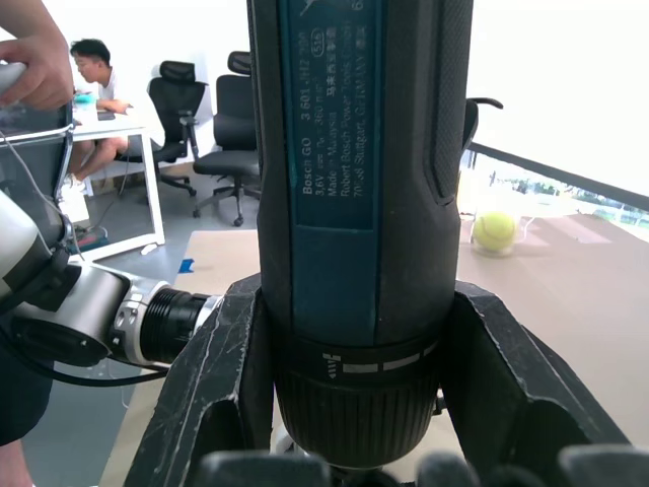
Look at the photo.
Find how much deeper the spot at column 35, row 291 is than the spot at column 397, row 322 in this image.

around 20.0 centimetres

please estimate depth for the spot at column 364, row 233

around 6.4 centimetres

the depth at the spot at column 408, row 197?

around 6.2 centimetres

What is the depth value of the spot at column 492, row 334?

around 6.6 centimetres

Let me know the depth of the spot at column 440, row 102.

around 6.1 centimetres

